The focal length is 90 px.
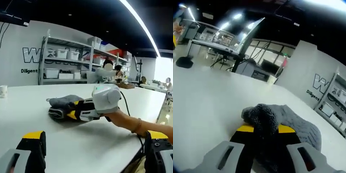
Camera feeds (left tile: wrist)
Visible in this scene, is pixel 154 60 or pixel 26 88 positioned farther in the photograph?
pixel 154 60

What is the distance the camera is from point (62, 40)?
2.23 m

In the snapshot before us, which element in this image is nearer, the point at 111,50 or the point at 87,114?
the point at 87,114

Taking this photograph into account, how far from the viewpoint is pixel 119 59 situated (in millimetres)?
4108

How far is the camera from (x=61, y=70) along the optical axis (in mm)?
2912

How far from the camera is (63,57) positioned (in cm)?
226.8

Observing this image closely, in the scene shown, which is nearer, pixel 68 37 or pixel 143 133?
pixel 143 133

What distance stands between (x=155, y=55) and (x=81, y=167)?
671.0 centimetres

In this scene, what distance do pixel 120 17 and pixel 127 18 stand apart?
21.9cm

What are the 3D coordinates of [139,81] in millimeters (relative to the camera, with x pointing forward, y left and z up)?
(2104, -1368, 137)

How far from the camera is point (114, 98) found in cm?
22.0

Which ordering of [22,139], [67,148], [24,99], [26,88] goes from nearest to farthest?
[22,139] < [67,148] < [24,99] < [26,88]

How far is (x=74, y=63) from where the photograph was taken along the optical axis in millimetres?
3141

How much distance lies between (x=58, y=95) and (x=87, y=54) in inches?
118.69

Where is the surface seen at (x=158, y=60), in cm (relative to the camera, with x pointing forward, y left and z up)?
(448.1, -469.8, 187.4)

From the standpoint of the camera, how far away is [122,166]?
0.14 metres

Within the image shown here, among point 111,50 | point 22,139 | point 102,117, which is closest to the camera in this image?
point 22,139

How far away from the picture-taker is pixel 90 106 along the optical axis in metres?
0.32

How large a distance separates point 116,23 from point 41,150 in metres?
3.52

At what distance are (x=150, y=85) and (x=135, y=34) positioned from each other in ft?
7.45

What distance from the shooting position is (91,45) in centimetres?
272.0

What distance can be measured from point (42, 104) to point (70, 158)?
0.39m

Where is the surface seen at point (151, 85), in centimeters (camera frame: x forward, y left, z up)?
(297.9, -258.7, 8.6)
